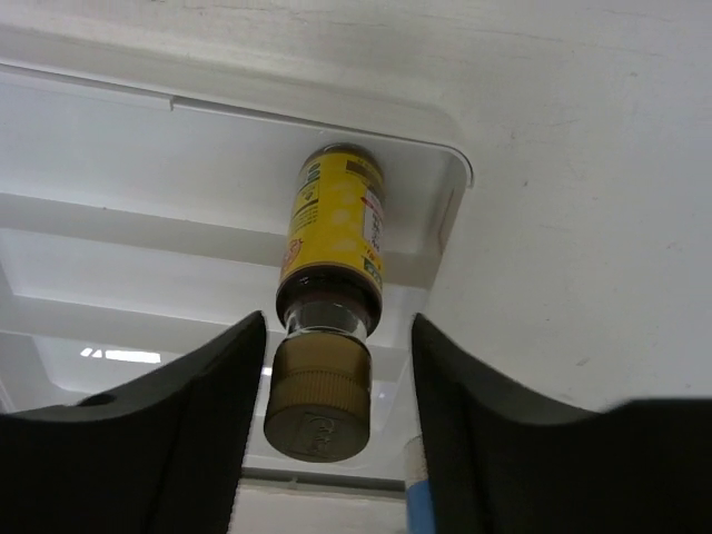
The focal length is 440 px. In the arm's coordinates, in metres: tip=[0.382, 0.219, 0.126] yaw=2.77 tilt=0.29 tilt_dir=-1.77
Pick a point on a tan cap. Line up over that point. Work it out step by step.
Tan cap: at (319, 398)
Going straight down, the gripper lands at: (337, 322)
Gap right in the image ≈ 0.000 m
Gap up in the image ≈ 0.013 m, ignoring height (the point only appears below the landing spot because of the viewpoint)
Image right, in the arm's axes = (cos(yaw), sin(yaw)) = (cos(2.77), sin(2.77)) = (-0.932, 0.363)
Image up, in the arm's axes = (-sin(yaw), cos(yaw)) = (-0.363, -0.932)
Move = gap right × image right + gap up × image up = 0.000 × (-0.932, 0.363) + 0.013 × (-0.363, -0.932) = (-0.005, -0.012) m
Goal = tip + move = (0.382, 0.219) + (-0.005, -0.012) = (0.377, 0.207) m
Distance to move = √((-0.005)² + (-0.012)²) = 0.013 m
Lined up before moving (within 0.02 m)? 0.013 < 0.02, so yes
